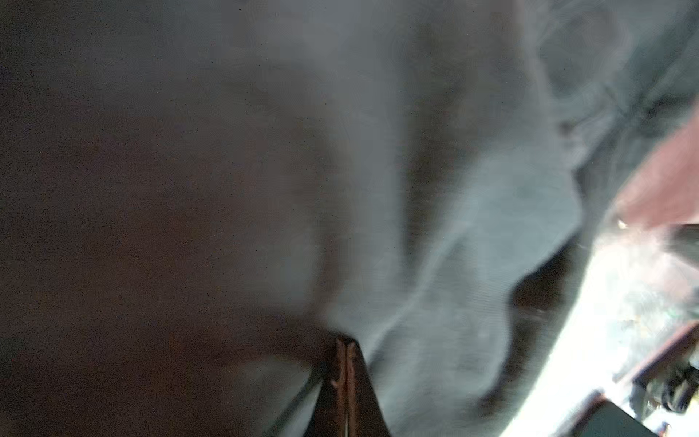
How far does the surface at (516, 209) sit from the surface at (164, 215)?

123 millimetres

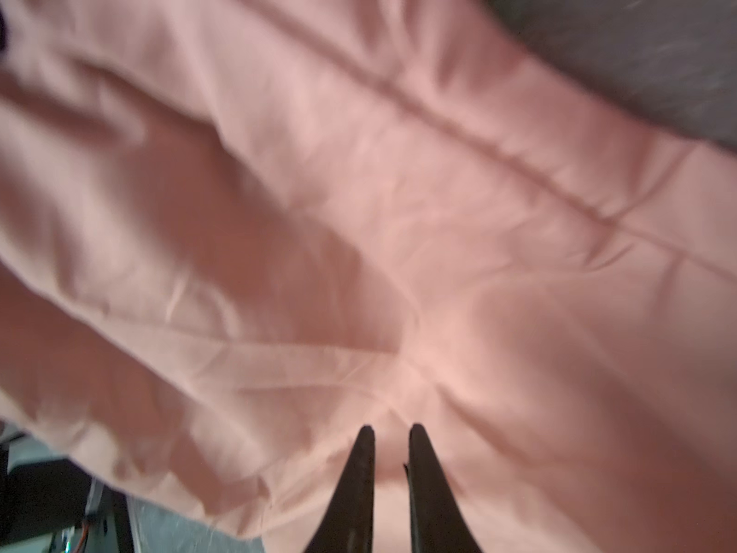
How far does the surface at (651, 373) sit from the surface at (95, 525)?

445 millimetres

